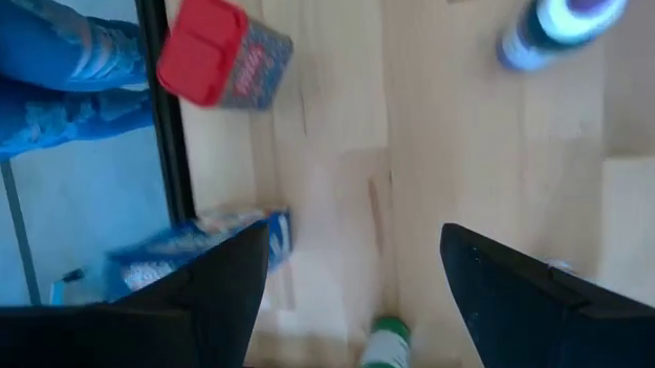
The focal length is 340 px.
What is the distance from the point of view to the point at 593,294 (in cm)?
6.3

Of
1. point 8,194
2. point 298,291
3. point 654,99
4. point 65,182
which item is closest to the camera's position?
point 654,99

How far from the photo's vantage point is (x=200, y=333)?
0.06 meters

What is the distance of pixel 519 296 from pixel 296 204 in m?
0.23

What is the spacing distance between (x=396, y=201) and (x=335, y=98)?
9.5 centimetres

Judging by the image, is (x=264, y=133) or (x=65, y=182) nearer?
(x=264, y=133)

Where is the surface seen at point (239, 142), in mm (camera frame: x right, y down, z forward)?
(-78, -37, 300)

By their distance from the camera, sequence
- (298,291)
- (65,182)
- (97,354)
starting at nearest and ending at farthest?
1. (97,354)
2. (298,291)
3. (65,182)

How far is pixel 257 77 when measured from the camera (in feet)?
0.79

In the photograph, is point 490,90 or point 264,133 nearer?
point 490,90

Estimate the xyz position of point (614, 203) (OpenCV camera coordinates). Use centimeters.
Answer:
(19.4, 1.3, 22.8)

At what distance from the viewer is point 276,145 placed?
0.29 metres

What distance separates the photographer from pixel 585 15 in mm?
136

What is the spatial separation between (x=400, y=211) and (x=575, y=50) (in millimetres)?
158

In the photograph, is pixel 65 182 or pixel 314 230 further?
pixel 65 182

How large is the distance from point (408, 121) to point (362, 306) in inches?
6.31

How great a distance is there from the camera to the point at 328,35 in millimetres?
262

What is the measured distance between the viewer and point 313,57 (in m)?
0.27

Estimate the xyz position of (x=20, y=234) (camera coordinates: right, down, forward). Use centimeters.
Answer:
(-153.1, 25.1, 167.8)

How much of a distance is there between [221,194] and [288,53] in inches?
5.49

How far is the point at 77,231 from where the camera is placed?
1.56m

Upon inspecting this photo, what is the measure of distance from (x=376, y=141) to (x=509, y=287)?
20.0 centimetres

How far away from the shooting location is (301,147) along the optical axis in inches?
11.19
